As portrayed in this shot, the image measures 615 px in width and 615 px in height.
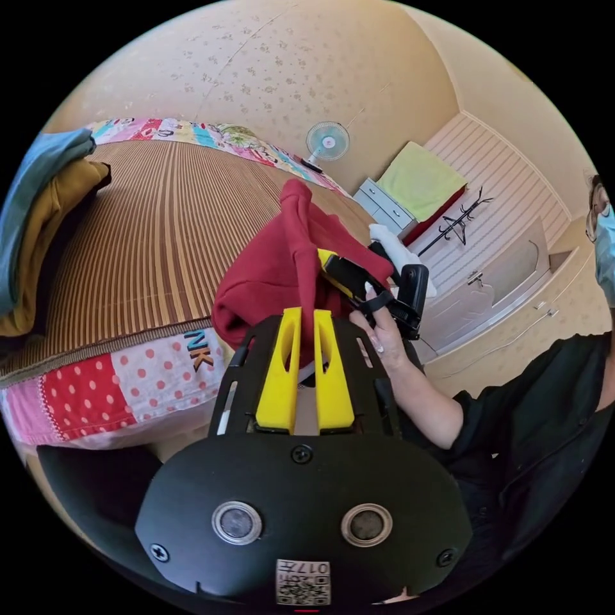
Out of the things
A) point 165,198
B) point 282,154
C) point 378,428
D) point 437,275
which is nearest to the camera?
point 378,428

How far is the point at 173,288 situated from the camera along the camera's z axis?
20.3 cm

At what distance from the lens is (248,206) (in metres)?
0.428

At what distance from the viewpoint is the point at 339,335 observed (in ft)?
0.330

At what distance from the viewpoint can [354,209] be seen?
118.0 centimetres

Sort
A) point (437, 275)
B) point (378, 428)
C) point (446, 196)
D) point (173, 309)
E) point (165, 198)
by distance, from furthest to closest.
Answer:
1. point (437, 275)
2. point (446, 196)
3. point (165, 198)
4. point (173, 309)
5. point (378, 428)

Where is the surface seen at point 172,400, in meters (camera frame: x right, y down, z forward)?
(-0.162, 0.101, 0.160)

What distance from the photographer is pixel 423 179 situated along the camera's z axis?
6.123ft

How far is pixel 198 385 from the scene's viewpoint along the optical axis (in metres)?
0.188

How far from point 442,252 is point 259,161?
2.747 metres

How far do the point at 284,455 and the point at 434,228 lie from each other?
318.8 cm

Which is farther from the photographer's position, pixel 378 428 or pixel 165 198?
pixel 165 198

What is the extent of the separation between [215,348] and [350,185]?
3058 mm

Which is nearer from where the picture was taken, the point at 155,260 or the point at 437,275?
the point at 155,260

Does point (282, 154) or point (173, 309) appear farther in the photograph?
point (282, 154)

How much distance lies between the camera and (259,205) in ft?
1.523

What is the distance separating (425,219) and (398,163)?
1.052 metres

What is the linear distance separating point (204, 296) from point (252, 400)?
0.684ft

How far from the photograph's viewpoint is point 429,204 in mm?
1928

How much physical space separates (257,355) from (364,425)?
5.8 cm

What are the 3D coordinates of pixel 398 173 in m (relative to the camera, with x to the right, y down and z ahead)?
(1.366, -2.186, 2.086)

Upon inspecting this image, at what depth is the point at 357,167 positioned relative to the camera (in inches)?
81.48

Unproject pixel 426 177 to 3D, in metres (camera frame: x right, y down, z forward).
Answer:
(1.695, -1.978, 1.825)
